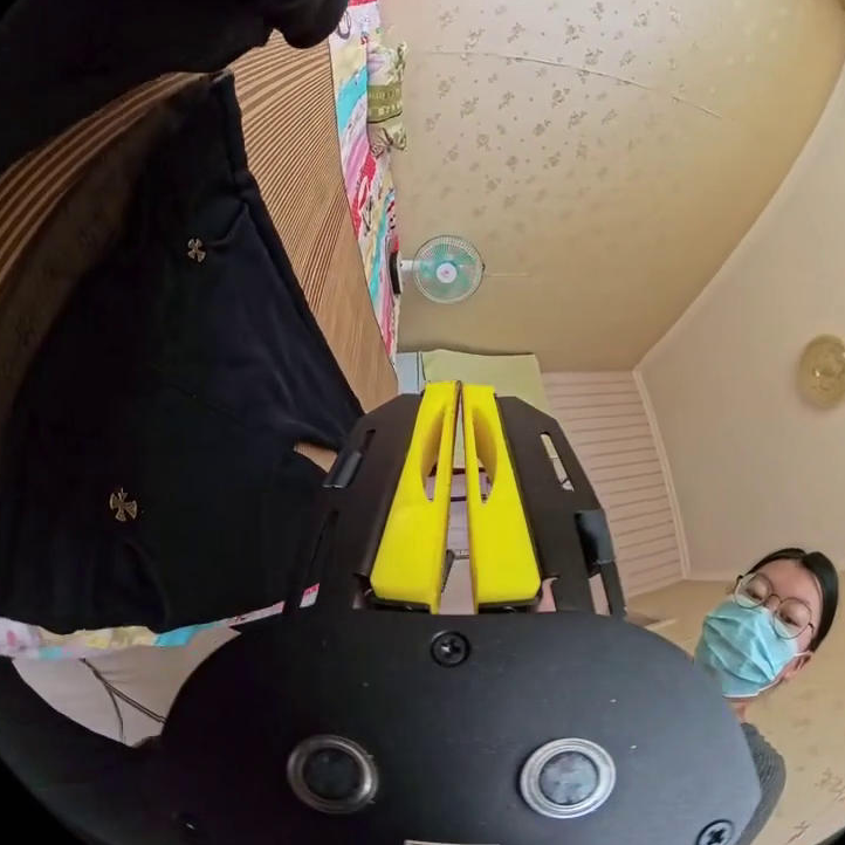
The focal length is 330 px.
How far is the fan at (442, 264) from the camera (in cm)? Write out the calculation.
Real size ~ 44.7 cm
Edge pixels: (422, 244), (472, 294)
Size in the image = sqrt((472 - 422)**2 + (294 - 244)**2) = 71 px
Depth = focal length * real size / size in the image = 330 * 44.7 / 71 = 207.8 cm
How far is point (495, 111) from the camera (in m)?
1.41
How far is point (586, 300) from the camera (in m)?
2.80
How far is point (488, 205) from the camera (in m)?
1.95
